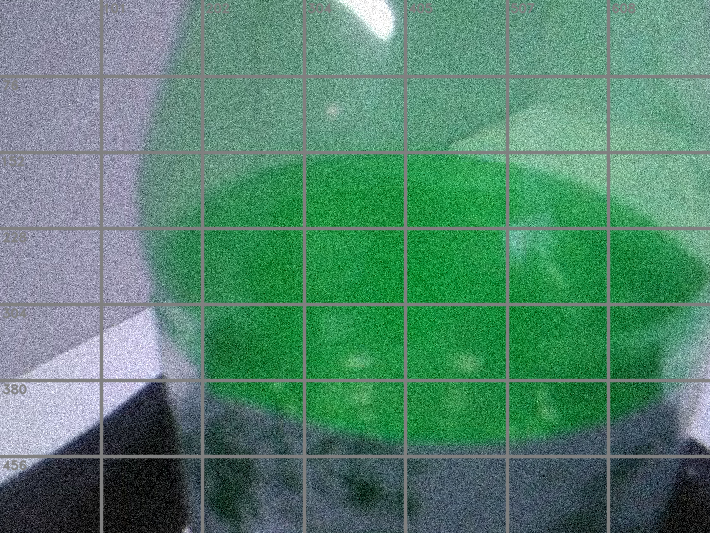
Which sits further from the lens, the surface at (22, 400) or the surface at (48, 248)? The surface at (48, 248)
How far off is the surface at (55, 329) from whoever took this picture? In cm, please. 26.3 cm
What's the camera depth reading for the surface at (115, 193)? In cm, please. 29.2 cm
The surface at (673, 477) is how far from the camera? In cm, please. 8.1 cm
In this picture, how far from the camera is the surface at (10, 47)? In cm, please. 23.0 cm
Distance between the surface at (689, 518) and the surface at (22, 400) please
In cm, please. 19.7 cm
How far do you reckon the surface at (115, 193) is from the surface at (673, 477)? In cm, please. 26.7 cm
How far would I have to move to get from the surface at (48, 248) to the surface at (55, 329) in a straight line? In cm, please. 3.5 cm
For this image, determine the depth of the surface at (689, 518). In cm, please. 7.5 cm
